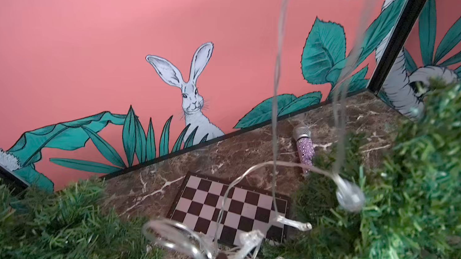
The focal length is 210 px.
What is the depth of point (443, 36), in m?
0.56
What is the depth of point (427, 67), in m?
0.62
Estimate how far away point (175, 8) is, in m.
0.45
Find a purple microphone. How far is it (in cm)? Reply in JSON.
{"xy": [301, 135], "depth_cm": 60.0}
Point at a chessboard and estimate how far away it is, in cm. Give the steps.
Pixel: (249, 210)
Edge pixels: (221, 243), (236, 185)
Size in pixels = sqrt((236 - 221)**2 + (243 - 185)**2) = 60 px
Physical size ~ 13.7 cm
Depth = focal length * physical size / size in pixels = 210 * 13.7 / 60 = 48.0 cm
